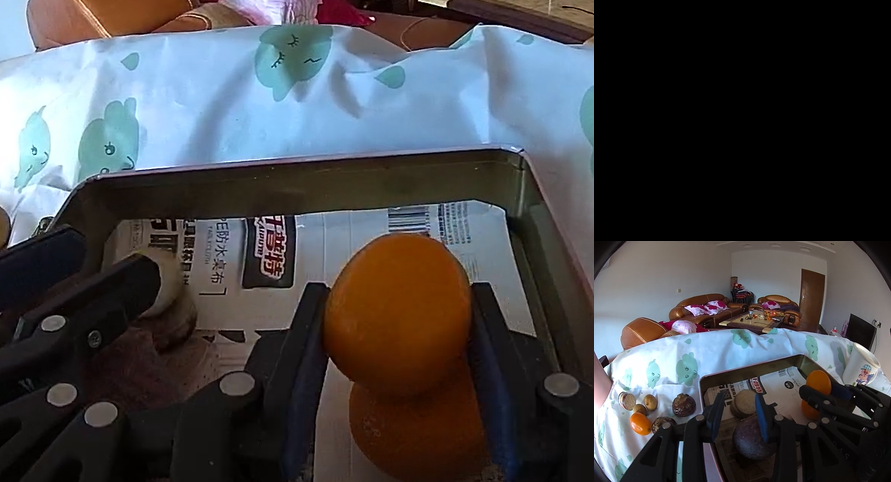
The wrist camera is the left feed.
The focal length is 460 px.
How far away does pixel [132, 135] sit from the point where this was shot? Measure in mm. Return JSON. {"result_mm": 263}
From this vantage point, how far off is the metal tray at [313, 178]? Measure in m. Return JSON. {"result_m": 0.192}
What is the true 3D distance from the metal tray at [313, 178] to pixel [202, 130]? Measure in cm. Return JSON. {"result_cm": 8.5}
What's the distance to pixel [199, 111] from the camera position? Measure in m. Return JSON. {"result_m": 0.244}
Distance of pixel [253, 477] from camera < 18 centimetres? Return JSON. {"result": true}
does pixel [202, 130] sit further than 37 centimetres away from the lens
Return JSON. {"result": false}
